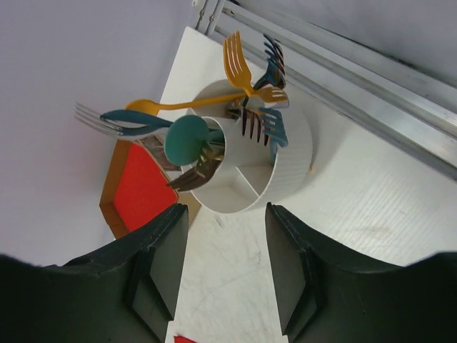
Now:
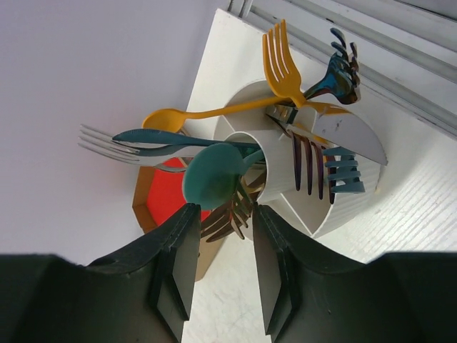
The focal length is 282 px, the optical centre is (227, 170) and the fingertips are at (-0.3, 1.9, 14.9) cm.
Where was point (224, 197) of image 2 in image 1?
[193, 155]
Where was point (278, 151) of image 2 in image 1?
[234, 131]
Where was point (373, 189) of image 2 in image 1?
[307, 166]
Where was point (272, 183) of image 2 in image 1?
[229, 156]
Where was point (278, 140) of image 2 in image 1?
[235, 124]
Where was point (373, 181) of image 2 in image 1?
[306, 159]
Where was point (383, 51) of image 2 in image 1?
[315, 64]
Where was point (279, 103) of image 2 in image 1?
[235, 98]
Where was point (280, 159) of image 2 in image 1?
[236, 137]
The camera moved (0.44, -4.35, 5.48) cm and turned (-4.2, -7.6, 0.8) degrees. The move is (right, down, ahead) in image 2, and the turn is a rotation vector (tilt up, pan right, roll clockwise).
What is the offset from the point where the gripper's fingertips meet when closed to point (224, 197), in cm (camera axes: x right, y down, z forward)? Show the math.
Same point in image 1: (193, 155)
Lens distortion: small
Without the rotation = (193, 155) rotated by (4.2, 7.6, -0.8) degrees = (230, 135)
Parallax in y = 135 - 197 = -62 px
Pixels from centre = 135 - 170 = -35 px
Depth = (focal length × move down - pixels from centre × move ahead) / parallax = (282 × (-4.35) - (-35) × 5.48) / (-62) = (-1226.7 - (-191.8)) / (-62) = -1034.9 / (-62) = 16.7 cm
Right of the camera = (x - centre x) × depth / focal length = (224 - 227) × 16.7 / 282 = -0.2 cm
Down from the camera = (y - centre y) × depth / focal length = (197 - 170) × 16.7 / 282 = 1.6 cm
Offset = (right, down, depth) - fingertips = (-0.2, 1.6, 16.7) - (-0.3, 1.9, 14.9) = (0.1, -0.3, 1.8) cm
Between the fingers? maybe
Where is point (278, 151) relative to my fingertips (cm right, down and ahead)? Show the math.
Same point in image 1: (234, 131)
Lens distortion: small
Without the rotation = (234, 131) rotated by (4.2, 7.6, -0.8) degrees = (271, 109)
Parallax in y = 109 - 151 = -42 px
Pixels from centre = 109 - 170 = -61 px
Depth = (focal length × move down - pixels from centre × move ahead) / parallax = (282 × (-4.35) - (-61) × 5.48) / (-42) = (-1226.7 - (-334.28)) / (-42) = -892.42 / (-42) = 21.2 cm
Right of the camera = (x - centre x) × depth / focal length = (278 - 227) × 21.2 / 282 = 3.8 cm
Down from the camera = (y - centre y) × depth / focal length = (151 - 170) × 21.2 / 282 = -1.4 cm
Offset = (right, down, depth) - fingertips = (3.8, -1.4, 21.2) - (-0.3, 1.9, 14.9) = (4.1, -3.3, 6.3) cm
Between the fingers? no
